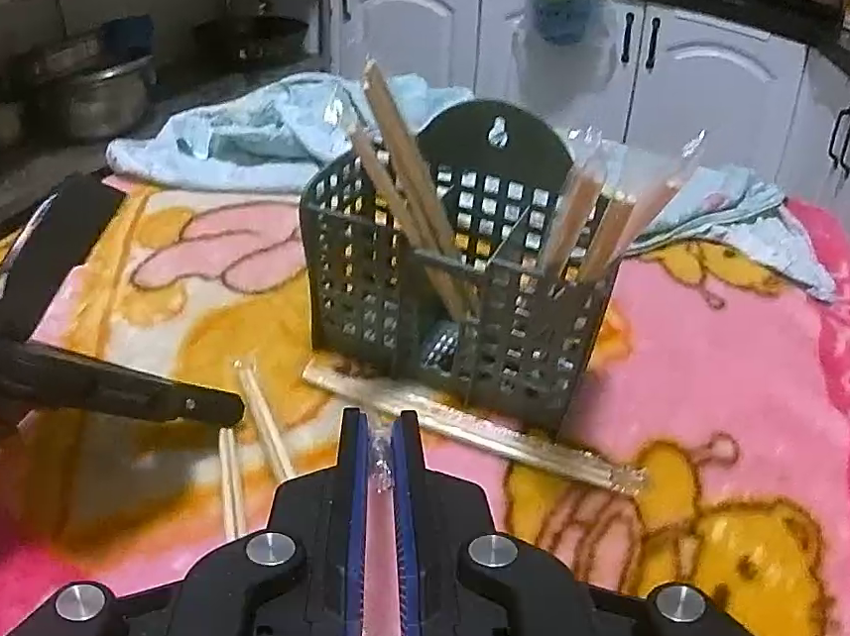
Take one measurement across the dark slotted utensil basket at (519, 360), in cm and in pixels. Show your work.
Physical span ~ 17.3 cm
Edge pixels: (409, 377), (508, 104)
Apparent span = sqrt((508 - 409)**2 + (377 - 104)**2) = 290 px
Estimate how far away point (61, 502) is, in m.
0.284
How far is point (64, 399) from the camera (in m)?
0.220
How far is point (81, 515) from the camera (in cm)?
27.9
